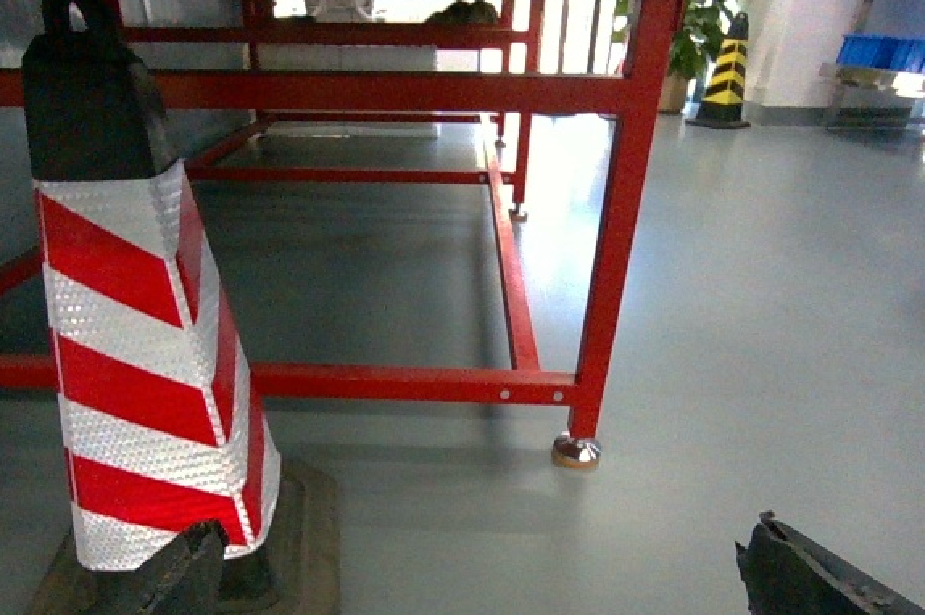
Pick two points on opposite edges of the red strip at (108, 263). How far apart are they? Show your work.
True size ≈ 5.3 cm
Edges: (94, 289), (122, 240)
Size in pixels = √((122 − 94)² + (289 − 240)²) = 56 px
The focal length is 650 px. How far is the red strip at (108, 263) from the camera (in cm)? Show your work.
Distance from the camera = focal length × true size / size in pixels = 650 × 5.3 / 56 = 61.5 cm
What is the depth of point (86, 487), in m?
0.67
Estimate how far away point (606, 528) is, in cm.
91.5
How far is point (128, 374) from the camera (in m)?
0.63
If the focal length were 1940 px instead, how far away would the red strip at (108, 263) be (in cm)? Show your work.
Distance from the camera = focal length × true size / size in pixels = 1940 × 5.3 / 56 = 183.6 cm
